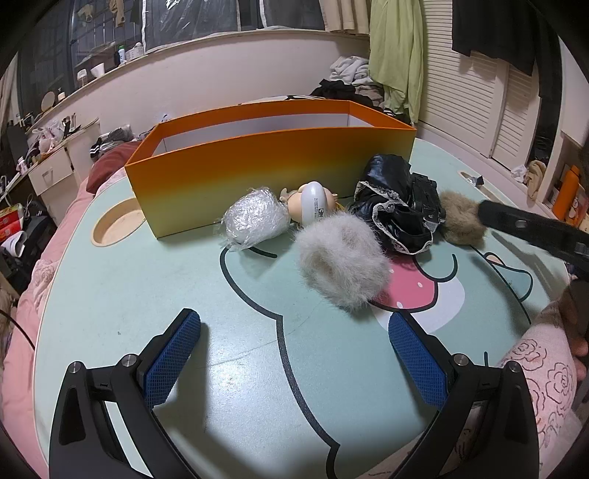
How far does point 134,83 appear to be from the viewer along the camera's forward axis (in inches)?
32.64

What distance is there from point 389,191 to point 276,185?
0.079 meters

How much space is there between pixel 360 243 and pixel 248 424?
9.9 centimetres

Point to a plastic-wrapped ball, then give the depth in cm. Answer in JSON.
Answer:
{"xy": [254, 219], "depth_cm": 13.5}

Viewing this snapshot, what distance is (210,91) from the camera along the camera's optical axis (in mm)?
1054

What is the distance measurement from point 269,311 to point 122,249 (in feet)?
0.459

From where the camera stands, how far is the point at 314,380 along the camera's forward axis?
9.3 cm

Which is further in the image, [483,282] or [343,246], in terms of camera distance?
[483,282]

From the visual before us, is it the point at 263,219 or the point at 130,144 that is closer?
the point at 263,219

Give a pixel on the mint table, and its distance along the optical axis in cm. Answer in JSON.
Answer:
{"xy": [147, 287], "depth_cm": 12.8}

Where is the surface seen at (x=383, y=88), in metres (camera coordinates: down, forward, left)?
(-0.956, 1.052, -0.549)

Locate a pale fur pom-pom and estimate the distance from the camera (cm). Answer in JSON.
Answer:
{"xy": [342, 264], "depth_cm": 10.1}

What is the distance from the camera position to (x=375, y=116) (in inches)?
8.37

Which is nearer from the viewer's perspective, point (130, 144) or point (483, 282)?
point (483, 282)

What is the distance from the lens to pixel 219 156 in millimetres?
127

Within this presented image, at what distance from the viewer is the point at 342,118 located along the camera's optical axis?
255 millimetres

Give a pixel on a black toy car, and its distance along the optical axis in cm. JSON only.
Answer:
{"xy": [427, 205], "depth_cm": 15.7}

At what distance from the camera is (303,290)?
130mm

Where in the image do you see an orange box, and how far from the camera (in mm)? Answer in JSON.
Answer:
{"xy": [258, 162], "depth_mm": 140}

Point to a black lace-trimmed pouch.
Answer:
(390, 195)

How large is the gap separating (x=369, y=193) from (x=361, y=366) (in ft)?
0.353

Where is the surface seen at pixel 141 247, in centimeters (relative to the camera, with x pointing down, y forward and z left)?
(0.1, 15.5, 12.3)

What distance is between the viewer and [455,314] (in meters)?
0.112
